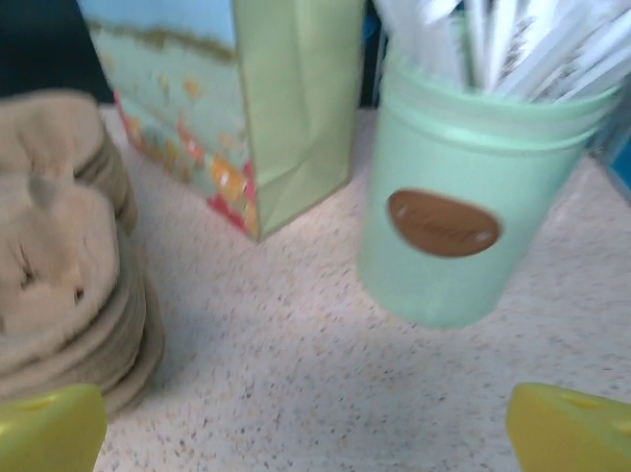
Compared with the jaws, is the green cup on the left or the right?
right
What lateral offset separates the gift bag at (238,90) from the gripper's fingertips?
left: 37 millimetres
How much approach distance remains between the fingertips and the gift bag?
around 181 millimetres
Forward distance along the approach axis, fingertips to the green cup?
around 111 millimetres
